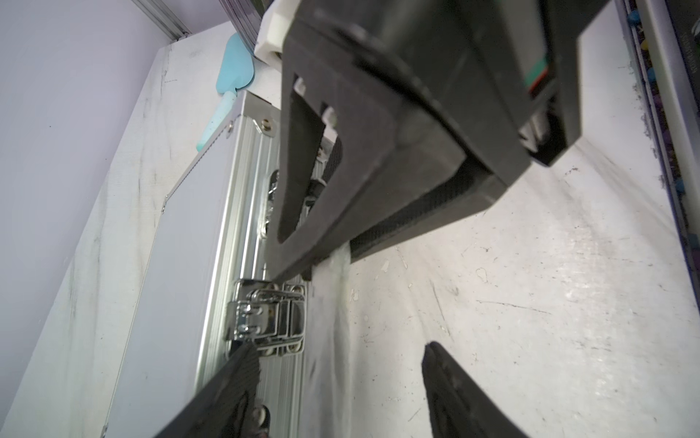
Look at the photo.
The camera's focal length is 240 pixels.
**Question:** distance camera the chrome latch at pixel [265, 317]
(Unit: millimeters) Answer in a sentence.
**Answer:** The distance between the lens and the chrome latch at pixel [265, 317] is 104 mm.

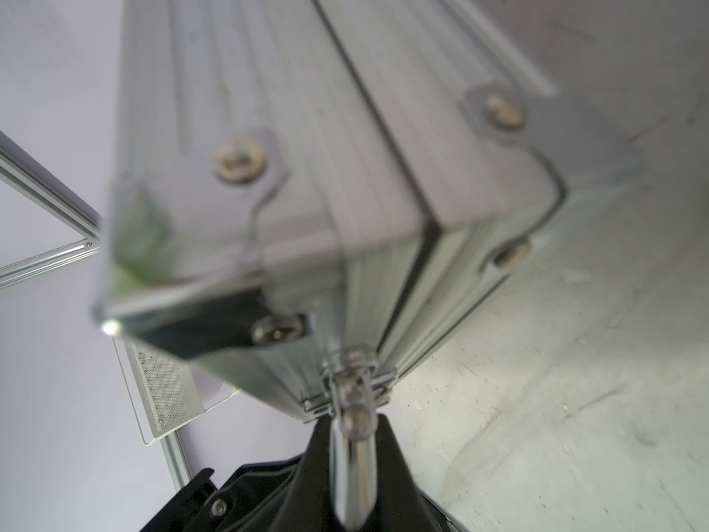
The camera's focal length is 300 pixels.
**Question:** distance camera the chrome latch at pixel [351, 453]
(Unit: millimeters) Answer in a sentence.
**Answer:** The distance between the lens and the chrome latch at pixel [351, 453] is 63 mm.

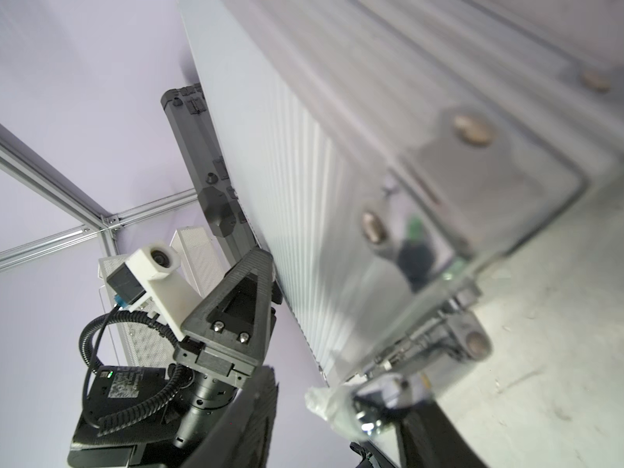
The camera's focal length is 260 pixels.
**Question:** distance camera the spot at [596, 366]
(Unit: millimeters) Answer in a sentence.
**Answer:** The distance between the lens and the spot at [596, 366] is 79 mm.

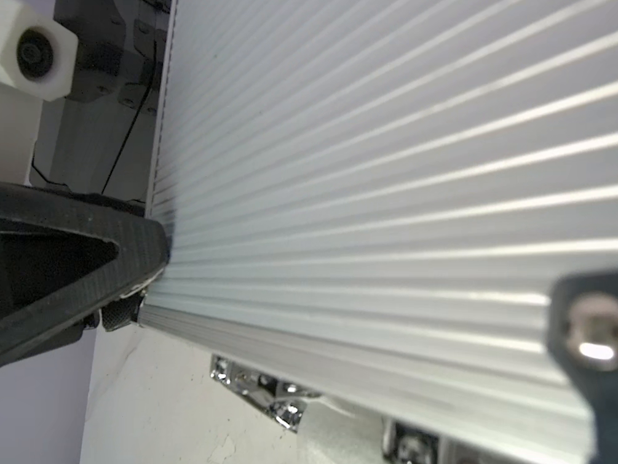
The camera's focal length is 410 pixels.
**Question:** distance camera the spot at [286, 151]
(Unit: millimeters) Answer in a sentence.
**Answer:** The distance between the lens and the spot at [286, 151] is 108 mm.

